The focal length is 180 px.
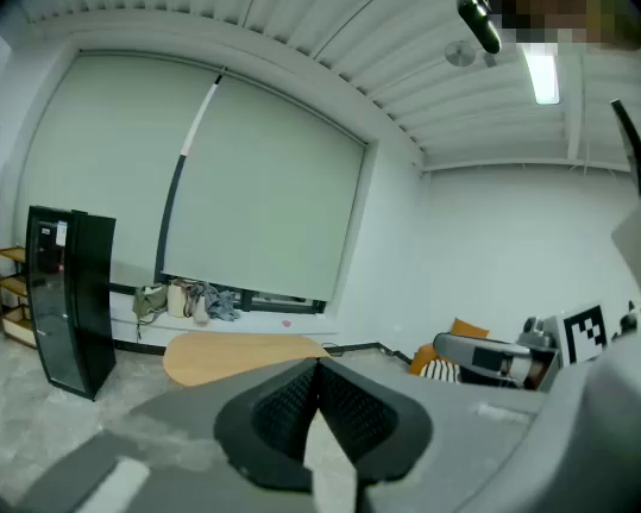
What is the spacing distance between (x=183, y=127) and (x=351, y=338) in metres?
2.688

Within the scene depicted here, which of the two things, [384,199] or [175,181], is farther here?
[384,199]

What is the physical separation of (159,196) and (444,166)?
3.092 meters

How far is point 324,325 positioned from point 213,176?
69.01 inches

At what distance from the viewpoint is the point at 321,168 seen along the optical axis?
1725mm

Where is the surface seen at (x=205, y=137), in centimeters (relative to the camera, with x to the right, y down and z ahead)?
(-95.1, -101.8, 119.4)

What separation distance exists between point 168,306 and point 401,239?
2519 millimetres

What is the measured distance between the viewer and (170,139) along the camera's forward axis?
1.034 m

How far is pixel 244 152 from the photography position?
1369 millimetres

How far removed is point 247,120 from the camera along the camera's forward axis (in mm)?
1325

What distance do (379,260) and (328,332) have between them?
996 mm

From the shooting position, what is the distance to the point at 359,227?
6.015 ft

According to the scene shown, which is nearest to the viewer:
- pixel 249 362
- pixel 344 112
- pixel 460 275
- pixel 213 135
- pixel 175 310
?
pixel 249 362

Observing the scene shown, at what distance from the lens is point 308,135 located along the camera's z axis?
1612 millimetres

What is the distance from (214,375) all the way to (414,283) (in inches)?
90.59

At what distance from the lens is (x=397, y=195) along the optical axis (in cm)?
206.4

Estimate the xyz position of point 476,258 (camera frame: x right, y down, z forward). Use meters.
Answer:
(1.731, 0.007, 1.659)

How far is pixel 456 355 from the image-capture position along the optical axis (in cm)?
15.3

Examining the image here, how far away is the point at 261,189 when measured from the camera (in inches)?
58.66

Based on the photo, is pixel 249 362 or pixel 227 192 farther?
pixel 227 192

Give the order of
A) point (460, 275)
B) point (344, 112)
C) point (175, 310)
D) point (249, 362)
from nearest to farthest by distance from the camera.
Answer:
point (249, 362)
point (175, 310)
point (344, 112)
point (460, 275)

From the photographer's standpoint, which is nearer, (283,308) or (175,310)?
(175,310)

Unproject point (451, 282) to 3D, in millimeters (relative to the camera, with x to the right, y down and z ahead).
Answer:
(1529, 290, 1840)
